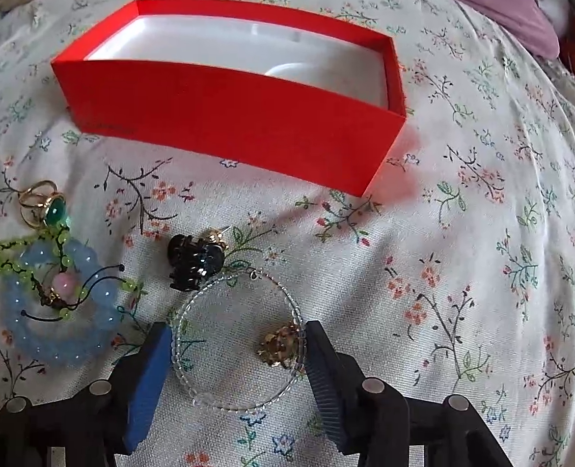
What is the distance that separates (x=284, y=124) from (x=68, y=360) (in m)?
0.14

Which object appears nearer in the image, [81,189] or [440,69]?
[81,189]

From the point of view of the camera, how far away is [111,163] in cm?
14.3

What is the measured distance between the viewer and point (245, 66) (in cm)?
14.8

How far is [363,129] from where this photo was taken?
12.0 cm

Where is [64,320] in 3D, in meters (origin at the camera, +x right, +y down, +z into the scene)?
(-0.099, 0.038, 0.104)

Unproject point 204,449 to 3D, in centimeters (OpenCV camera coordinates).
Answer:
(-2.9, 8.3, 9.2)

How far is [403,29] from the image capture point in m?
0.26

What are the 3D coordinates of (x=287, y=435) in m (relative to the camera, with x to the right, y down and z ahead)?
(0.003, 0.079, 0.101)

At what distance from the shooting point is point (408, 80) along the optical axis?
215 millimetres

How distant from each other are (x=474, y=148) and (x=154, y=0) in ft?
0.83

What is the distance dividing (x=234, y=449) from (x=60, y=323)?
9.4cm

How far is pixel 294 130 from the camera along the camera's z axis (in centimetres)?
12.9

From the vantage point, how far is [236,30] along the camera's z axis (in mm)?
161

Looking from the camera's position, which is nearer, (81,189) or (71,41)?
(81,189)

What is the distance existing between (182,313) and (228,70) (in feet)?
0.34

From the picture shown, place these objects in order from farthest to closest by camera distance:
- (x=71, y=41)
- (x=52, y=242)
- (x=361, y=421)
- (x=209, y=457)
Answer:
(x=71, y=41), (x=52, y=242), (x=209, y=457), (x=361, y=421)

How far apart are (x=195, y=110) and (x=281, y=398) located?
0.13m

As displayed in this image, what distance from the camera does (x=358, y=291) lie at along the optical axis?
0.433ft

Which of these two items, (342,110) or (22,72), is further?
(22,72)

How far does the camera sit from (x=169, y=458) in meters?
0.09

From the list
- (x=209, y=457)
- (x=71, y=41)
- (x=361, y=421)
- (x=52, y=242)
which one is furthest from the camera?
(x=71, y=41)
